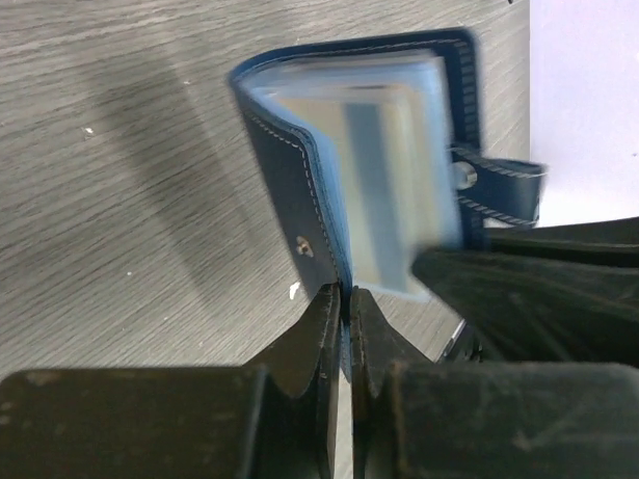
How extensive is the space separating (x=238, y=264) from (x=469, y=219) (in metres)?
0.113

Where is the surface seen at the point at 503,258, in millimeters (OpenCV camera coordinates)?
(63, 6, 150)

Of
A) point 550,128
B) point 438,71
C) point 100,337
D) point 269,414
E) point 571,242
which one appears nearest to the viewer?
point 269,414

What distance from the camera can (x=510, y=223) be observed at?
14.4 cm

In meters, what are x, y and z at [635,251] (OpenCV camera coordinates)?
(0.102, 0.004, 0.137)

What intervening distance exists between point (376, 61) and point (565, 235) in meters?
0.087

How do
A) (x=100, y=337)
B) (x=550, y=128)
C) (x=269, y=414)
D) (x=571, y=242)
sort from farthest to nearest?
1. (x=550, y=128)
2. (x=100, y=337)
3. (x=571, y=242)
4. (x=269, y=414)

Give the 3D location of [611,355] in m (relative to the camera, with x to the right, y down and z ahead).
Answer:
(0.097, 0.039, 0.141)

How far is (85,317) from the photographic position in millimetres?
163

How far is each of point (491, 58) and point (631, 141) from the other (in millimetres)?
270

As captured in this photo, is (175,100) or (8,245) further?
(175,100)

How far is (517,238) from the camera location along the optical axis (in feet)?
0.503

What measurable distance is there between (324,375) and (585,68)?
2.120ft

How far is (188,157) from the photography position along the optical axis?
18.7cm

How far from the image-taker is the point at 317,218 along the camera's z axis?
0.127 meters

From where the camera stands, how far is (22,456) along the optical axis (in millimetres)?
31

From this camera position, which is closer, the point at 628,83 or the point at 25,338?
the point at 25,338

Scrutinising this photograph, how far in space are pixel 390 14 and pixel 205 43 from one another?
15.8cm

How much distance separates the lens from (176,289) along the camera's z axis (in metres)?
0.192

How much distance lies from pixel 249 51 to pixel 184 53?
0.117 ft

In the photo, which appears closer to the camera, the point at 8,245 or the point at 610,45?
the point at 8,245

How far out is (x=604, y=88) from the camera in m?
0.559

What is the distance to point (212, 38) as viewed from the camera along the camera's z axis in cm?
18.9
